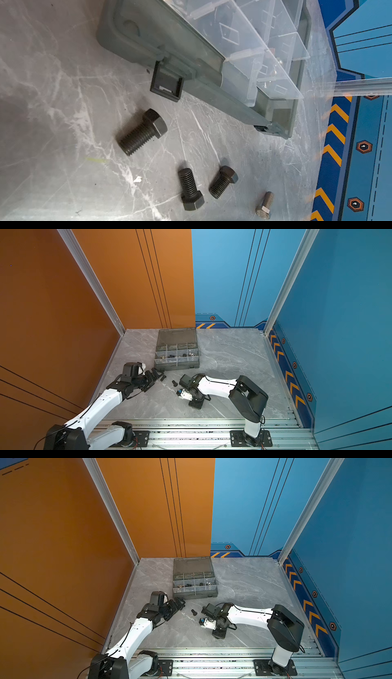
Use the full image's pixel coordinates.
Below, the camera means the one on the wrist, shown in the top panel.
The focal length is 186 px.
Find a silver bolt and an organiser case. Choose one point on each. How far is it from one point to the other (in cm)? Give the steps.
Silver bolt: at (265, 204), depth ≈ 35.5 cm
Organiser case: at (194, 45), depth ≈ 20.6 cm
Gap in the image plane ≈ 25.5 cm
Depth gap = 35.5 − 20.6 = 14.9 cm
Total distance = √(gap in the image plane² + depth gap²) = √(25.5² + 14.9²) = 29.5 cm
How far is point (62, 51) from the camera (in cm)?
12.8
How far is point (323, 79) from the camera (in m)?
0.598
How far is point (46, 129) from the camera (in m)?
0.127
